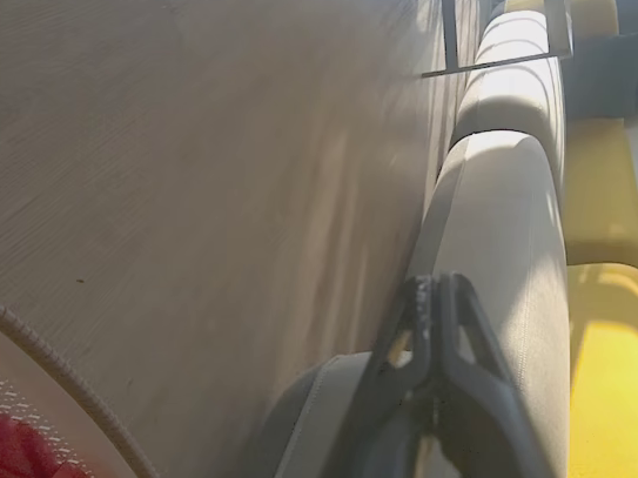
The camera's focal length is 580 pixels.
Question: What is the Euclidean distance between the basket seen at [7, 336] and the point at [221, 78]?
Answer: 56.6 centimeters.

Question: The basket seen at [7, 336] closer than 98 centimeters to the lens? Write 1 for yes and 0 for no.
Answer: 1

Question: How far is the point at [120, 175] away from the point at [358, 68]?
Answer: 78.4 centimeters.

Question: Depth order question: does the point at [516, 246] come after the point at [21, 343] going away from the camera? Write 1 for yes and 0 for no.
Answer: 1

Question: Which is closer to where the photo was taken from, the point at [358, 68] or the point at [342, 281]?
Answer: The point at [342, 281].

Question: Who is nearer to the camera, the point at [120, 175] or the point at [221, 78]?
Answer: The point at [120, 175].

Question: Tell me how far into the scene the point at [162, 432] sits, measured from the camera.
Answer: 71.4 centimeters.

